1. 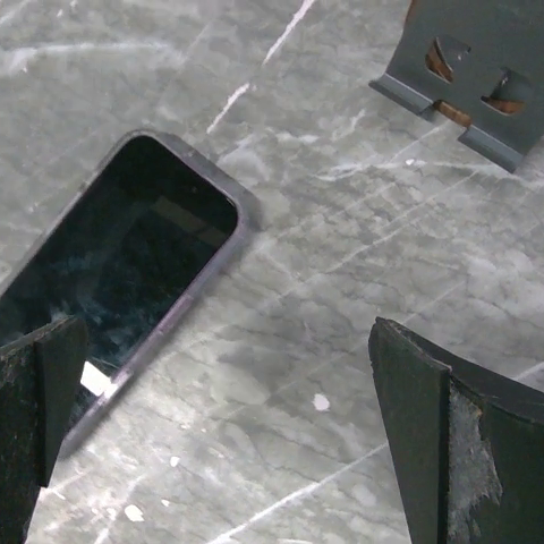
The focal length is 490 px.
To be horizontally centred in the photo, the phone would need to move right.
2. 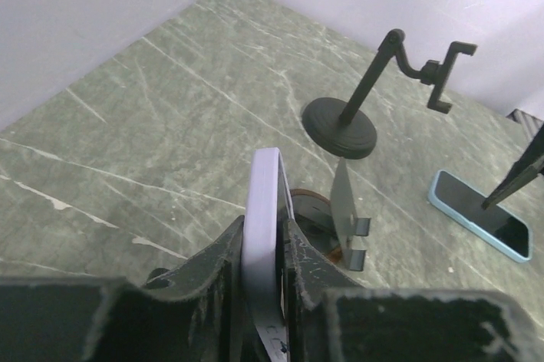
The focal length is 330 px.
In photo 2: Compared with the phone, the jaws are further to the left in the image.
